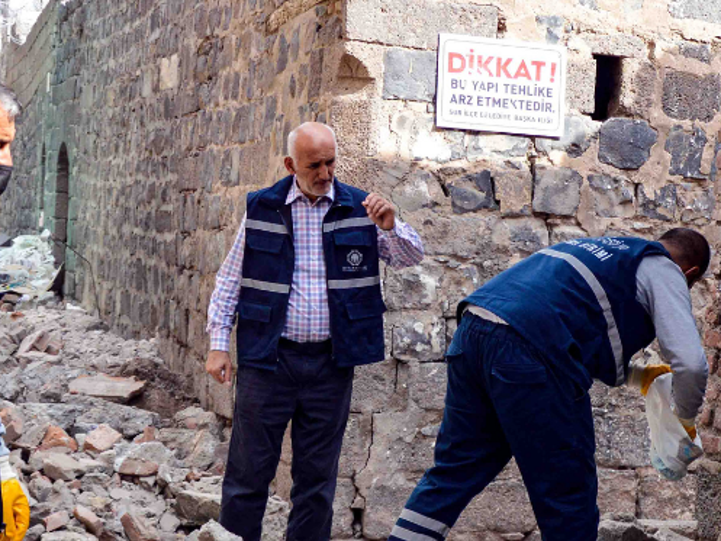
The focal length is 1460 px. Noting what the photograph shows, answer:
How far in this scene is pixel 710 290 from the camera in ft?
24.3

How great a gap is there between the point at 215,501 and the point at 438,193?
72.5 inches

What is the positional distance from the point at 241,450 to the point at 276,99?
2.39 metres

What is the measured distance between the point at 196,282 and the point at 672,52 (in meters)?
3.52

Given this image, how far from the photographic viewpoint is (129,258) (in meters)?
12.5

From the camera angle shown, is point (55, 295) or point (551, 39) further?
point (55, 295)

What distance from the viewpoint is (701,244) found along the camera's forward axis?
17.1 ft

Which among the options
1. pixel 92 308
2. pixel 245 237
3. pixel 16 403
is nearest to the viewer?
pixel 245 237

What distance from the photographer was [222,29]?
951 cm

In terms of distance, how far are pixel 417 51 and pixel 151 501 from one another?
8.97 feet

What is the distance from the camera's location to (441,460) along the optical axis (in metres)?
5.08

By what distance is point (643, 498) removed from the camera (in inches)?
299

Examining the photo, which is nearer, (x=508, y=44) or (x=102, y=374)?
(x=508, y=44)

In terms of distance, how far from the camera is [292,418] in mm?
6393

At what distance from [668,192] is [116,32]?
7346mm

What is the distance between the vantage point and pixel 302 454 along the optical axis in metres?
6.31

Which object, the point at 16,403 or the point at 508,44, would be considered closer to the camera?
the point at 508,44

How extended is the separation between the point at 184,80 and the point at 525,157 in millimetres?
3844

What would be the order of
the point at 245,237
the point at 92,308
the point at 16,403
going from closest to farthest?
the point at 245,237 < the point at 16,403 < the point at 92,308

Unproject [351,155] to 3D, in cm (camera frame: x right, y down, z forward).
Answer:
(-3, -54, 706)

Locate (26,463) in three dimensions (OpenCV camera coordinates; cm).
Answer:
(-187, 110, 862)

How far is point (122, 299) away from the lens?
12.9 meters

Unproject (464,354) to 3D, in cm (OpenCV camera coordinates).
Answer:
(36, 29, 500)
